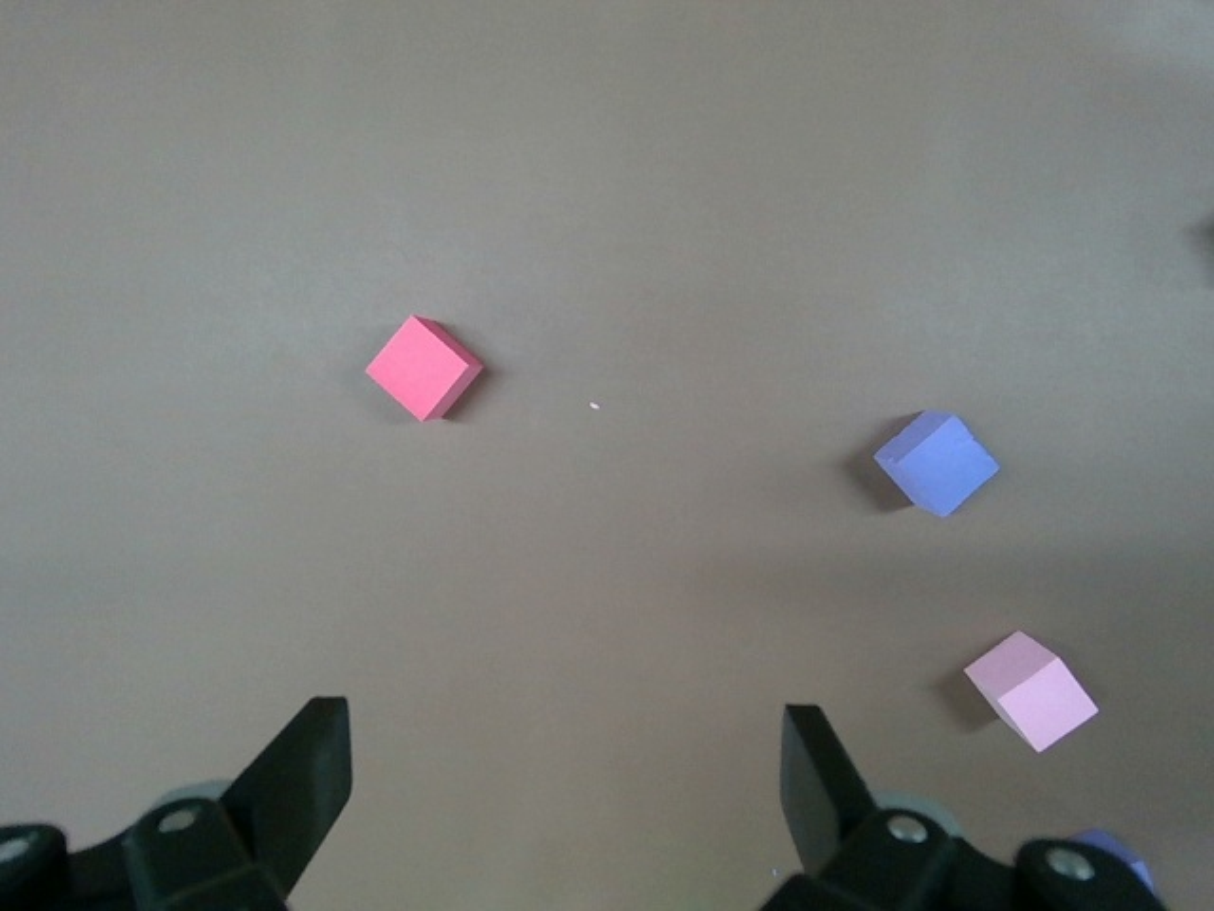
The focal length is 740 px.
A grasp on the purple block near (x=934, y=460) requires a jaw opening of about 67 mm.
